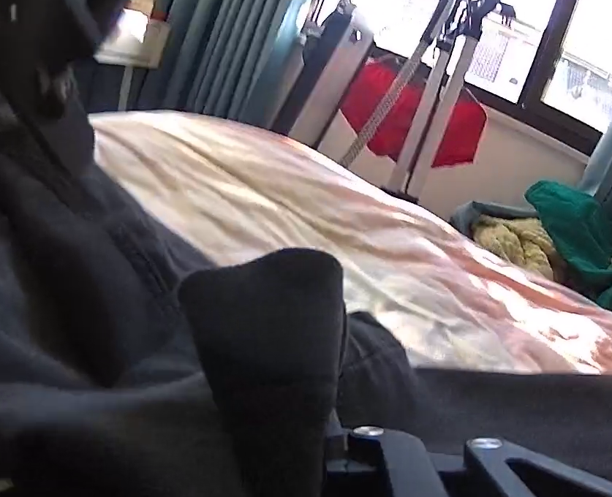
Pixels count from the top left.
Input: How much distance separates the camera from the point at (x=477, y=172)? A rough figure will do. Write numbers in words.
Output: One hundred seventy centimetres.
Input: Estimate the real-world distance between the point at (x=522, y=112) and the point at (x=140, y=97). A rough figure will do. Write numbers in words.
Output: One hundred thirty-four centimetres.
Input: Not the pixel distance, the real one: how far is the point at (x=391, y=245) from the point at (x=427, y=0)? A rough figure will do. Write numbers in words.
Output: One hundred fifty-nine centimetres.
Input: How much further away from here is the point at (x=427, y=0) than the point at (x=349, y=55)? A rough figure will do. Write numbers in words.
Output: Sixty-two centimetres.
Input: Does the camera see the point at (x=391, y=245) from a shorter distance than the point at (x=563, y=8)? Reply YES or NO.
Output: YES.
Input: Give me the range from the camera to the point at (x=140, y=97). A rough figure will do. Write numbers in words.
Output: One hundred eighty-seven centimetres.
Input: Check whether the distance from the camera to the point at (x=522, y=112) is below 110 centimetres. Reply YES or NO.
Output: NO.
